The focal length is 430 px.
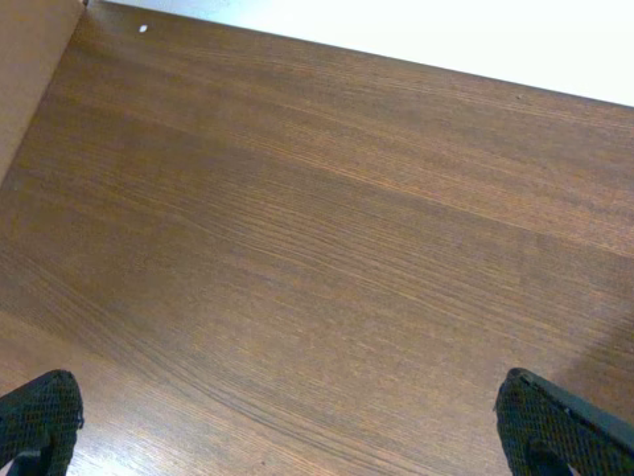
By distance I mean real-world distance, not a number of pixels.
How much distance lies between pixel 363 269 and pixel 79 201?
355 millimetres

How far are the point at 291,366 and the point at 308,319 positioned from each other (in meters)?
0.051

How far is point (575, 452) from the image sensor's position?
2.87 inches

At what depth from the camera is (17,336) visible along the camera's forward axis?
48.6 cm

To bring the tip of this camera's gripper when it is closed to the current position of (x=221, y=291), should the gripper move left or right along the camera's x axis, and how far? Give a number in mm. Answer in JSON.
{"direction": "left", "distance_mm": 98}

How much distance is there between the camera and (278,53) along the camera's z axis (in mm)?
511

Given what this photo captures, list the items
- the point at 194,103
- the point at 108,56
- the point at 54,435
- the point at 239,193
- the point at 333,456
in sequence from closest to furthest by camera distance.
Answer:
the point at 54,435 < the point at 333,456 < the point at 239,193 < the point at 194,103 < the point at 108,56

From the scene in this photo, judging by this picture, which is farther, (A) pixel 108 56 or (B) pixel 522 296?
(A) pixel 108 56

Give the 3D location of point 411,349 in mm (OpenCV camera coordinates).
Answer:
(91, 108, 419)

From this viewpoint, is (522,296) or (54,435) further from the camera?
(522,296)

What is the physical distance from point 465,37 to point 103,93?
1.449 feet

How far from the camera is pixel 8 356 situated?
19.01 inches

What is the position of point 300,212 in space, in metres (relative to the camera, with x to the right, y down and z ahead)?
(-0.019, -0.028, 0.465)

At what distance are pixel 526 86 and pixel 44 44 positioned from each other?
0.589m

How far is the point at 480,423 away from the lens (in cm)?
39.7

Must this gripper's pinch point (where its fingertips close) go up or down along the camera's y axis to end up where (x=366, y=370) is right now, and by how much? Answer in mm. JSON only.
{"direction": "down", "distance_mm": 95}

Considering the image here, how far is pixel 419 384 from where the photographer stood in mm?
411

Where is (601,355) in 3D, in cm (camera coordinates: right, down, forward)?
(25.5, 10.5, 39.5)

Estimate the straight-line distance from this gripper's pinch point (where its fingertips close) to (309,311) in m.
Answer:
0.348

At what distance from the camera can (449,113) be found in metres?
0.463

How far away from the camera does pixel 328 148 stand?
0.476 m

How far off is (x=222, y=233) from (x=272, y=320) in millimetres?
112

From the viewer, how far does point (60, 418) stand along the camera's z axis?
0.085m

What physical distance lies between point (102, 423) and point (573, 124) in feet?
1.911

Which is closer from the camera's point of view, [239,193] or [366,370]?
[366,370]

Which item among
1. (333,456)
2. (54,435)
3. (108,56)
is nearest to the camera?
(54,435)

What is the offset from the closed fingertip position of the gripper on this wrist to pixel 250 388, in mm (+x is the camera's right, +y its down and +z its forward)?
(-62, 119, 339)
